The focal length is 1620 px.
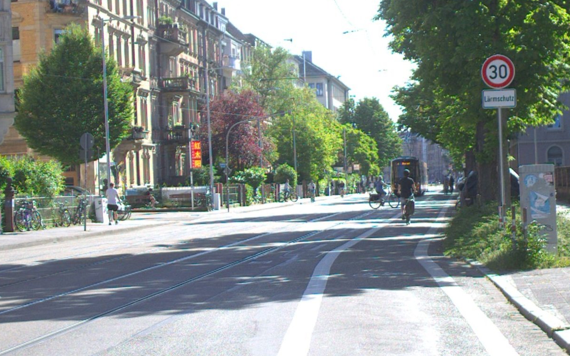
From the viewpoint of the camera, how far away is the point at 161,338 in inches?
619

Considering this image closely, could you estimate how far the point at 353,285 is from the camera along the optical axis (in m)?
22.1

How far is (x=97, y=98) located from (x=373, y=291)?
2289 inches

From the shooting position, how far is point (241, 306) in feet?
63.7

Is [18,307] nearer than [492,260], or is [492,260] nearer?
[18,307]

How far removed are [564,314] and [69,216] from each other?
148 feet

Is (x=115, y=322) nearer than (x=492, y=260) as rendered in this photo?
Yes

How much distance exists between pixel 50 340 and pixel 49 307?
13.8 feet

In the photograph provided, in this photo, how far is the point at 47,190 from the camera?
5837 cm

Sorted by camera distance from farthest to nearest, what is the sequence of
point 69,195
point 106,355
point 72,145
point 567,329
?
point 72,145 → point 69,195 → point 567,329 → point 106,355

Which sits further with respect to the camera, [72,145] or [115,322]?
[72,145]

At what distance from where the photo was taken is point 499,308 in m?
18.8

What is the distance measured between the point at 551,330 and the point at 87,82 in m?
64.0

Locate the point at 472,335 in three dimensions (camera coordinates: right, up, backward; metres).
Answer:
(1.81, -1.51, -15.64)

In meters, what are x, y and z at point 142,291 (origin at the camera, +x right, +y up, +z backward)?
(-2.02, -1.60, -22.98)

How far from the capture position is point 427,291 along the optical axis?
68.2 feet

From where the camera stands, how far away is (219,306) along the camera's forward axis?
64.0ft

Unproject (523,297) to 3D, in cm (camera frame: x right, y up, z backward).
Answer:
(293, -146, -1980)

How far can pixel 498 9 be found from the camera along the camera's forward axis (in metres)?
29.9

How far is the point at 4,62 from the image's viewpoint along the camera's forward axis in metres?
73.4

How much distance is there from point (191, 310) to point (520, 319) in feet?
12.8

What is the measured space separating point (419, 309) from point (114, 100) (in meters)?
60.9

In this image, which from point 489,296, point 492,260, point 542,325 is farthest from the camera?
point 492,260
